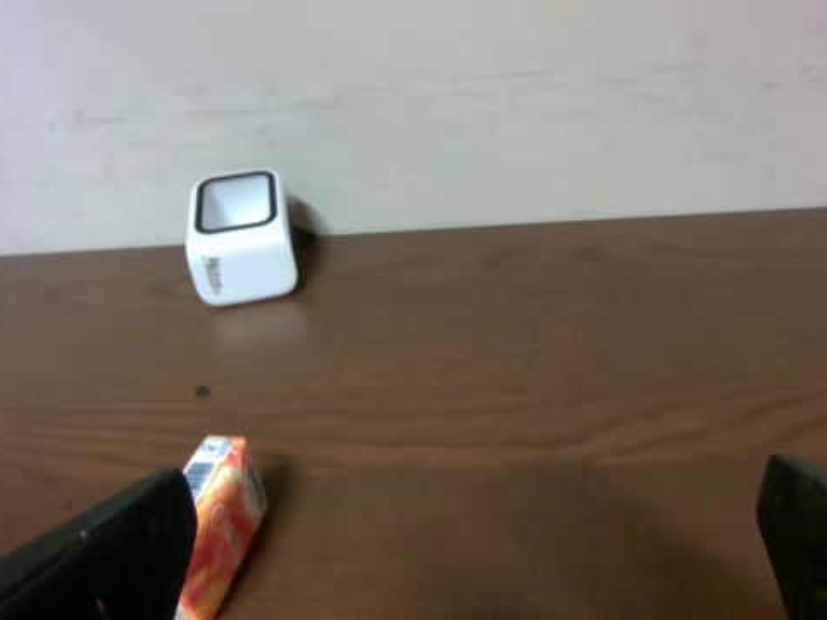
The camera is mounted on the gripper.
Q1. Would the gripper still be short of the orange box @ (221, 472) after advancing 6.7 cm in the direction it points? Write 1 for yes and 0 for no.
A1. 1

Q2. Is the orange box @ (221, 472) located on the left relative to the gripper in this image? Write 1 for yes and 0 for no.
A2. 1

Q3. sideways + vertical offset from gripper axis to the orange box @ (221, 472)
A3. 11.4 cm left and 10.4 cm down

